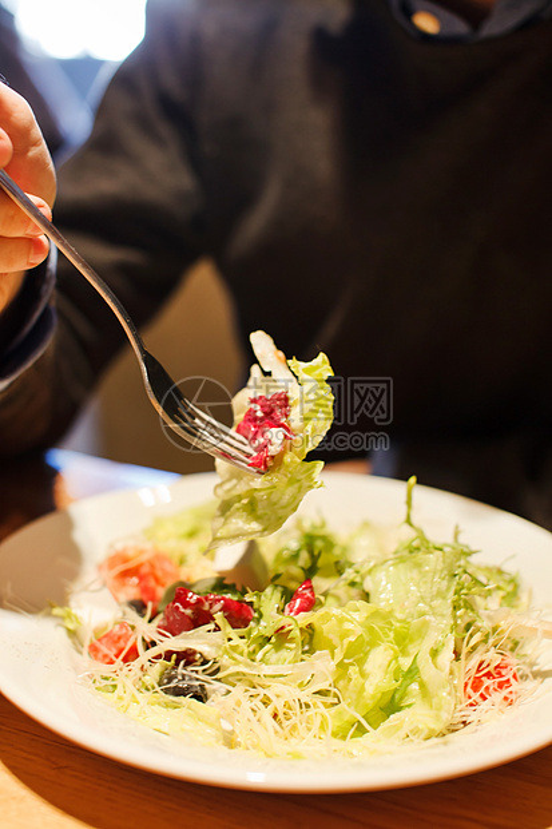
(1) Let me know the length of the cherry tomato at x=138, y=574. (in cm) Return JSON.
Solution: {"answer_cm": 3.6}
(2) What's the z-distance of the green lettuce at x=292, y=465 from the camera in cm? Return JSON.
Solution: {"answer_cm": 44.7}
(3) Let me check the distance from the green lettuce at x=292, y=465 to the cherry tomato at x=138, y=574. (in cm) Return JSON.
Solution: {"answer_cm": 10.3}
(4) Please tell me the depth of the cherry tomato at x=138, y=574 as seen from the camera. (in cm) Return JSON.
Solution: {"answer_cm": 50.2}
